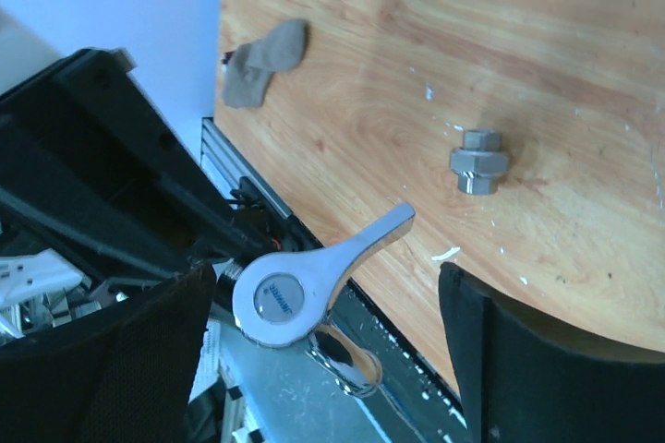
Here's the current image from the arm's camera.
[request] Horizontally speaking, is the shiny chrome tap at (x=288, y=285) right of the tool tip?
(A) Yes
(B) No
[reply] (B)
